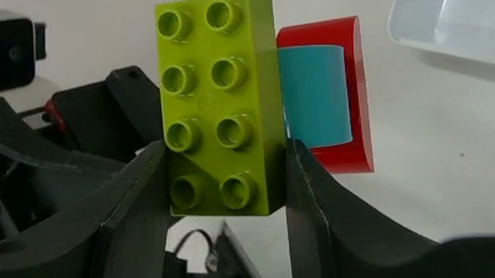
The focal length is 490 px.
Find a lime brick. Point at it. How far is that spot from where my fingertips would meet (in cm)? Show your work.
Where the fingertips would meet: at (229, 150), depth ≈ 14.9 cm
Lime brick: at (217, 102), depth ≈ 13.3 cm
Forward = object depth - fingertip depth = 13.3 - 14.9 = -1.6 cm
Right of the fingertips ≈ -0.3 cm
Down from the fingertips ≈ -1.5 cm
Total distance = √(forward² + right² + down²) = √((-1.6)² + (-0.3)² + (-1.5)²) = 2.2 cm
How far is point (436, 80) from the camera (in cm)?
34.8
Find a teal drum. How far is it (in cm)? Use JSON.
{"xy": [316, 93], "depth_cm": 15.3}
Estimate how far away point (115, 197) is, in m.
0.098
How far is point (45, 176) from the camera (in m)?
0.214
